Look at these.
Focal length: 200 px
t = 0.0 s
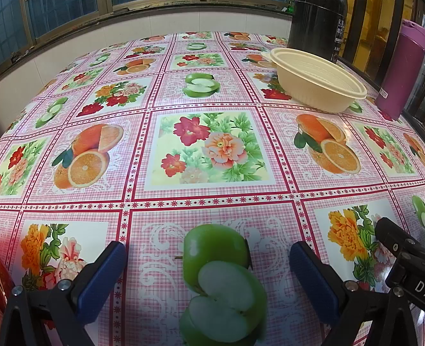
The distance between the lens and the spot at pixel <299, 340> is 7.2 centimetres.
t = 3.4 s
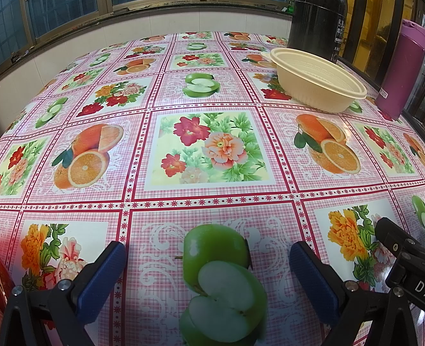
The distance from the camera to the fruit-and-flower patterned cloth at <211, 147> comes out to 16.7 centimetres.
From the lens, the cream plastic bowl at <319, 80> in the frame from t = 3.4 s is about 17.2 centimetres away.
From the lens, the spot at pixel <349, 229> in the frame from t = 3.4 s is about 11.9 centimetres away.
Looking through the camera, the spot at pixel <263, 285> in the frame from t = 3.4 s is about 9.7 centimetres away.
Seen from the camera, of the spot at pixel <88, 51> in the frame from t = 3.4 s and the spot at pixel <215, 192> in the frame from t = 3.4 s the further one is the spot at pixel <88, 51> in the frame from t = 3.4 s.
